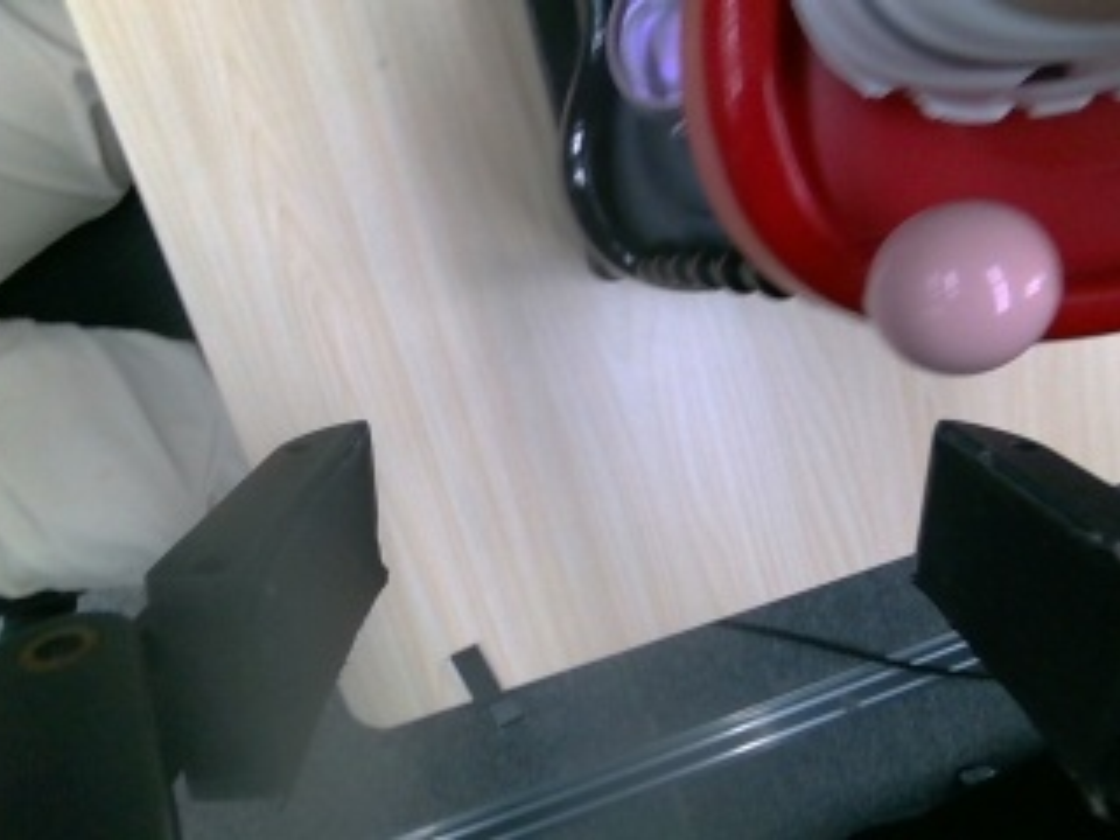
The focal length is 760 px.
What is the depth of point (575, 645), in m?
0.51
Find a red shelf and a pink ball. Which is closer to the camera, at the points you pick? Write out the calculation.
Red shelf: pixel (1069, 194), depth ≈ 14.8 cm
Pink ball: pixel (964, 285), depth ≈ 12.6 cm
Comparison: 12.6 < 14.8
Closer: pink ball
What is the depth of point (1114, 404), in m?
0.52
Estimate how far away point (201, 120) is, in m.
0.42
